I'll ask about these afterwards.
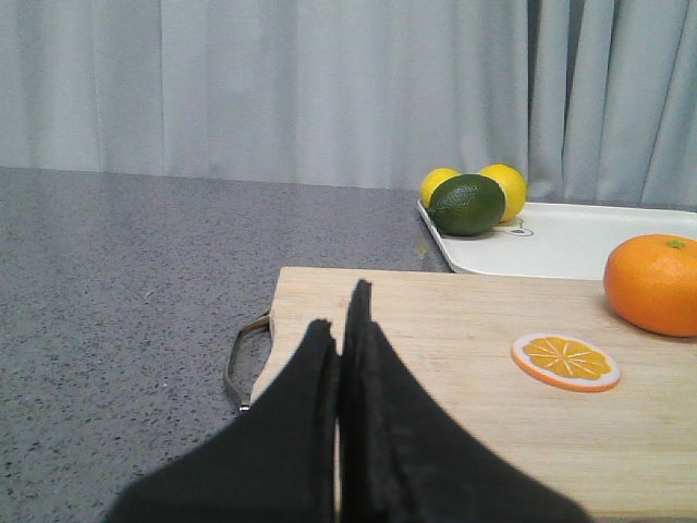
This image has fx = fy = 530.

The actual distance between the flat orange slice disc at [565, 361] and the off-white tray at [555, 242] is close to 29 cm.
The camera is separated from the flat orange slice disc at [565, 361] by 30 cm.
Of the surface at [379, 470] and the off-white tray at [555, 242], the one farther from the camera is the off-white tray at [555, 242].
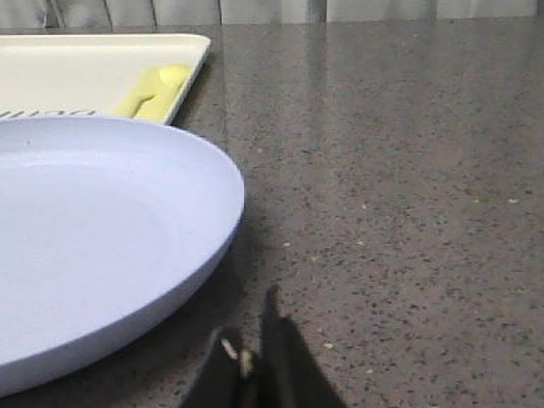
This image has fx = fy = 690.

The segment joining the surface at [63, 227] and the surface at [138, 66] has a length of 29 cm.
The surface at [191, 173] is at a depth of 34 cm.
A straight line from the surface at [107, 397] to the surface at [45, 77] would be 39 cm long.
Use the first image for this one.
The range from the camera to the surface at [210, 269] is 45 cm.
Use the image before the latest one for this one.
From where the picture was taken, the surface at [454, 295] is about 39 cm away.
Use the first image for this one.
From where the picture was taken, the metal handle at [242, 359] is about 32 cm away.
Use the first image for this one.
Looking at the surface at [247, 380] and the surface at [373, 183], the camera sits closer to the surface at [247, 380].
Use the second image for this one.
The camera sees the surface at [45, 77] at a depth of 56 cm.
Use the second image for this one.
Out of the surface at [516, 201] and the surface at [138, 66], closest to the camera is the surface at [516, 201].
